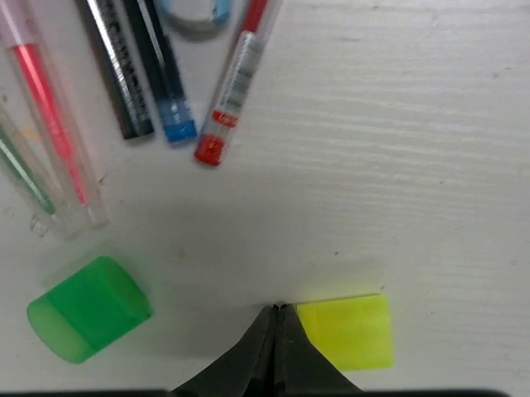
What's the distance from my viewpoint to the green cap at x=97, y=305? Around 5.4 inches.
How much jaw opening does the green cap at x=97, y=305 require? Around 1.4 inches.
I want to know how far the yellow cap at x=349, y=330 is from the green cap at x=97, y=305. Around 3.3 inches.
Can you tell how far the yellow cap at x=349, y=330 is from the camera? Around 5.9 inches.
